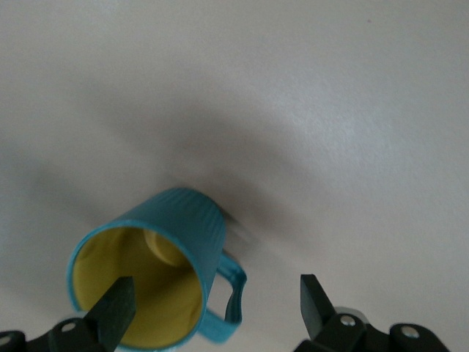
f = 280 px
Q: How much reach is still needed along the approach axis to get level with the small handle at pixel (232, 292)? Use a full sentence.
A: The approach depth from the fingertips to the small handle at pixel (232, 292) is about 7.7 centimeters.
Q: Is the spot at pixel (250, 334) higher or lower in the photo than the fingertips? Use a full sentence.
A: The spot at pixel (250, 334) is lower in the photo.
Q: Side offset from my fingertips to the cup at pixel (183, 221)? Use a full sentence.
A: To be in line with the cup at pixel (183, 221), the fingertips should slide 2.2 centimeters to the left.
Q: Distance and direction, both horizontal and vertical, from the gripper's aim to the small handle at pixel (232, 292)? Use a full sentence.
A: The gripper is lined up with the small handle at pixel (232, 292) once it moves 0.8 centimeters to the right and 5.0 centimeters down.
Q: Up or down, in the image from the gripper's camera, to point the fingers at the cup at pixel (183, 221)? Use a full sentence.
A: In the camera picture, the vertical way to aim at the cup at pixel (183, 221) is up.
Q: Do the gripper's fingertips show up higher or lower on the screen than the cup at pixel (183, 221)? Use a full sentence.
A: The gripper's fingertips are lower in the photo.
